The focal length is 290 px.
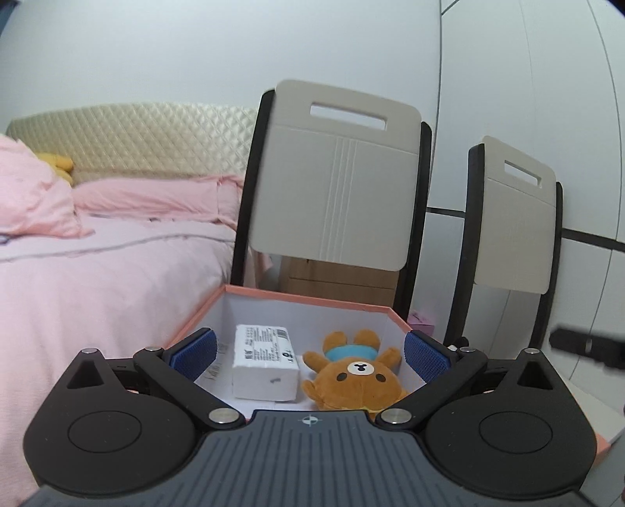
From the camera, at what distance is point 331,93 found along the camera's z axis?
1.625 feet

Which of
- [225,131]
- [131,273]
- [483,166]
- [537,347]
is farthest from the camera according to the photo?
[225,131]

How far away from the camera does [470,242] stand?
0.535 meters

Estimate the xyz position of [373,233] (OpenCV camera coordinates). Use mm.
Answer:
(113, -51, 524)

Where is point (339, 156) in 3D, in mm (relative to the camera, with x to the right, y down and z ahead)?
(51, -190, 506)

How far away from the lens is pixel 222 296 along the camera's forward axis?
0.481 metres

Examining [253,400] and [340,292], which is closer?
[253,400]

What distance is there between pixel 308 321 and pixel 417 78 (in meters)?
1.452

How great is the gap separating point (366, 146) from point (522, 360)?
0.499m

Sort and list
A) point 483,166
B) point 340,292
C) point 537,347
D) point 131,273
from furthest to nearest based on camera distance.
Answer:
point 340,292, point 537,347, point 483,166, point 131,273

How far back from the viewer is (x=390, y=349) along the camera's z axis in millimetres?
423

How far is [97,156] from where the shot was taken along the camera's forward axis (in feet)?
3.443

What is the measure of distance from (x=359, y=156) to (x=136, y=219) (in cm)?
66.4

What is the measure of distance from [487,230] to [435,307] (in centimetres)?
79.2

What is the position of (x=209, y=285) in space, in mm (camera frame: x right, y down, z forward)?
(-156, 36, 435)

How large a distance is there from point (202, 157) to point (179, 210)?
1.451 feet

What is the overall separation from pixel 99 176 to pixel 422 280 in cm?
166.2

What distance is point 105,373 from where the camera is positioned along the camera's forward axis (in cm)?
6.7

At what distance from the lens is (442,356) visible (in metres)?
0.101

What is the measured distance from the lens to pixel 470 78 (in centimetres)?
101.4

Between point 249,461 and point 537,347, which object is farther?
point 537,347

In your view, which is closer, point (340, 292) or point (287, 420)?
point (287, 420)

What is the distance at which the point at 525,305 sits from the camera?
700 millimetres
